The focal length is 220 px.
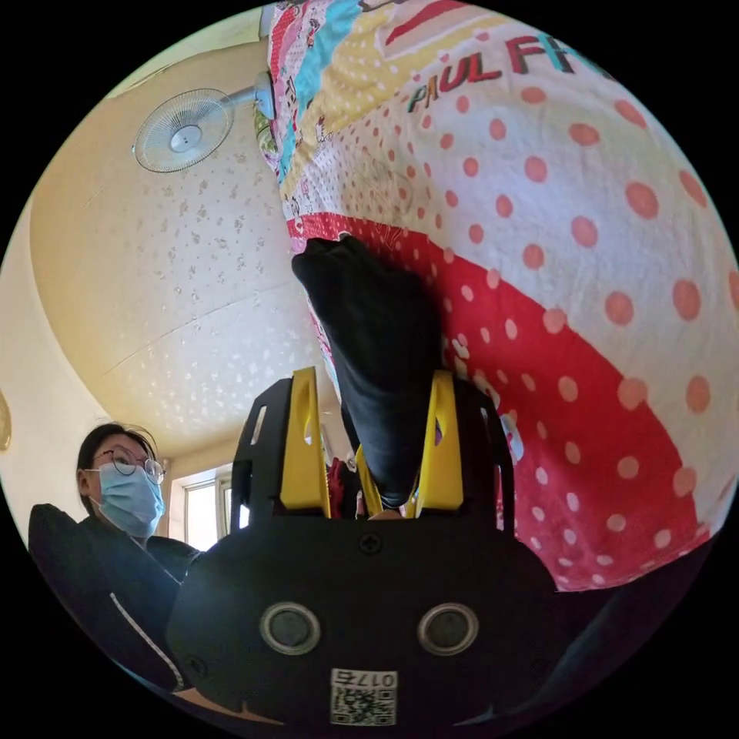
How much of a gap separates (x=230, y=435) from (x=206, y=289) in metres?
1.36

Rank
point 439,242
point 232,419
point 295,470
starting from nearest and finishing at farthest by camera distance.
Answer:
point 295,470
point 439,242
point 232,419

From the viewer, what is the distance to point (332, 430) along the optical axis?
1.75 m

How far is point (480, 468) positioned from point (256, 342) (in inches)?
59.51

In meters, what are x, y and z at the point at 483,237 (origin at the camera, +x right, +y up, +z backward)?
(0.043, 0.053, -0.065)

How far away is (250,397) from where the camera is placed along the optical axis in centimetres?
157.0

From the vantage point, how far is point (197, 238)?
781 mm

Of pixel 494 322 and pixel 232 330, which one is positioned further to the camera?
pixel 232 330

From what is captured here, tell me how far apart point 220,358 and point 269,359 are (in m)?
0.35

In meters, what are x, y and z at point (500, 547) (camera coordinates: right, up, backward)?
(0.035, -0.046, -0.041)

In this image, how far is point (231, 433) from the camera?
1.74 meters

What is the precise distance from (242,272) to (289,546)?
4.444ft

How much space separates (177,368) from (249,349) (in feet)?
1.91

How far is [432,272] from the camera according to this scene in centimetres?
10.8

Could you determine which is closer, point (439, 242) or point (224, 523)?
point (439, 242)

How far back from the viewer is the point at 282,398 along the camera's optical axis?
93mm

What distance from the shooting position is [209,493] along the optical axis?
158.5 centimetres

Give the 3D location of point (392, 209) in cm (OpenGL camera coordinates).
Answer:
(1.5, 10.9, -11.7)

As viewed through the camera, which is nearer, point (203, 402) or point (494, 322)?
point (494, 322)

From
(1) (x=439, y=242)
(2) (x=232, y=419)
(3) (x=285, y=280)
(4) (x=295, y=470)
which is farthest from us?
(2) (x=232, y=419)

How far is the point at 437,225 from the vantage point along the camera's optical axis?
0.284ft

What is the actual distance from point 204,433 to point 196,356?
0.85 meters

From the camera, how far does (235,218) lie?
0.81 meters
